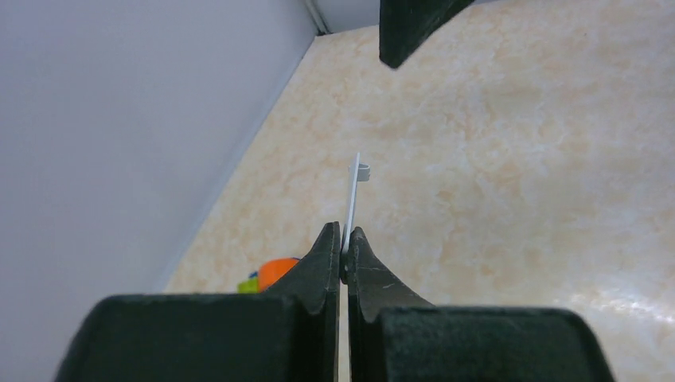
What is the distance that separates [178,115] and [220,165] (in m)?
0.12

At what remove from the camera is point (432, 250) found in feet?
1.35

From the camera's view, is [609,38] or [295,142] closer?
[609,38]

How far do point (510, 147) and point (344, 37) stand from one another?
1.679ft

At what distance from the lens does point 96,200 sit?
50.6cm

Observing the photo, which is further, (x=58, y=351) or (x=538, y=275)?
(x=538, y=275)

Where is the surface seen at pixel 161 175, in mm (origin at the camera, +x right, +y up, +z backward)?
(-310, 27, -586)

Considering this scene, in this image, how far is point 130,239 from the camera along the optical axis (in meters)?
0.55

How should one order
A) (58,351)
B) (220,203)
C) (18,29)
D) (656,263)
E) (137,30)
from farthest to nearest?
1. (220,203)
2. (137,30)
3. (18,29)
4. (656,263)
5. (58,351)

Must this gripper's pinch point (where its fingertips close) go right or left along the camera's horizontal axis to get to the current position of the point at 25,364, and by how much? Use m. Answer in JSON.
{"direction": "left", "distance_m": 0.027}

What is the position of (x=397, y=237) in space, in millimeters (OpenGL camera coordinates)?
(70, -60, -443)

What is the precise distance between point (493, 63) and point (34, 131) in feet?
2.16

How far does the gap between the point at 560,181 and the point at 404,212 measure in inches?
7.30

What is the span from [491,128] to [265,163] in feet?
1.31

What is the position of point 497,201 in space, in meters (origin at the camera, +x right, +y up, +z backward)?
(0.186, -0.013, -0.411)

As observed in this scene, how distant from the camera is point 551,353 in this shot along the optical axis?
0.102ft

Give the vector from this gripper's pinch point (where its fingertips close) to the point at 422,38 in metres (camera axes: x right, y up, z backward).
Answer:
(0.041, 0.098, -0.028)

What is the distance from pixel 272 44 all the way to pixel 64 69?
0.42 meters

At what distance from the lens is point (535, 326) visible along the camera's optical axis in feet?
0.11

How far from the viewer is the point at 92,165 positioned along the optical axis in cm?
49.8

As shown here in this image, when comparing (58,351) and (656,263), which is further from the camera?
(656,263)

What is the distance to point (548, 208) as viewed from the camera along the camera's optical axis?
38.0cm

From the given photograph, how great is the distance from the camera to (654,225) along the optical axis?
0.33 m

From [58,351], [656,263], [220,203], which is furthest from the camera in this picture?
[220,203]

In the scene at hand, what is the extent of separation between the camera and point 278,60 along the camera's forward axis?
79.5 centimetres

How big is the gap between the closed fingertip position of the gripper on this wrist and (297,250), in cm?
36.8

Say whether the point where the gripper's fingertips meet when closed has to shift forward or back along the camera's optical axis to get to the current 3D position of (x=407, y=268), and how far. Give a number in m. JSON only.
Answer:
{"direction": "forward", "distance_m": 0.265}
